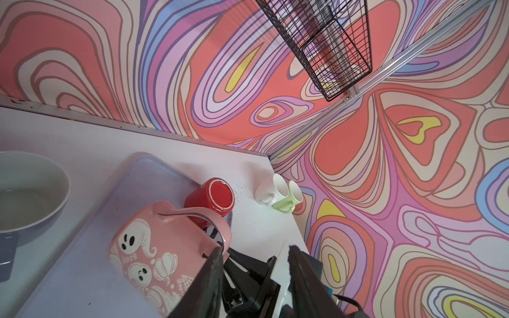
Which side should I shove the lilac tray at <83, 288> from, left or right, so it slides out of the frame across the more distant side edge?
left

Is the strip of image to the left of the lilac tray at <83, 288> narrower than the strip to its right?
yes

